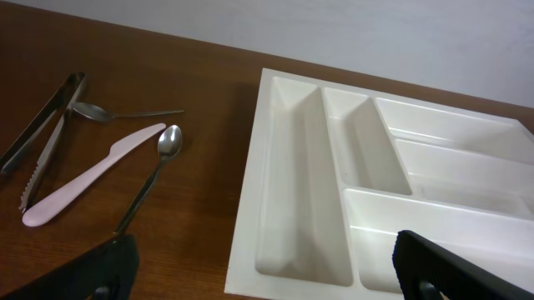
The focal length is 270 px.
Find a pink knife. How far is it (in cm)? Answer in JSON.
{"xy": [47, 208], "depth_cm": 23.1}
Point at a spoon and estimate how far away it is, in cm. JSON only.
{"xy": [169, 142], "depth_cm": 30.7}
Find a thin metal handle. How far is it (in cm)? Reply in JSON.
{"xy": [148, 183], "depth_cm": 27.8}
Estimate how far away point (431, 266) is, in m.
0.07
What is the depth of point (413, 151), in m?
0.36
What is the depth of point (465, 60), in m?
0.59
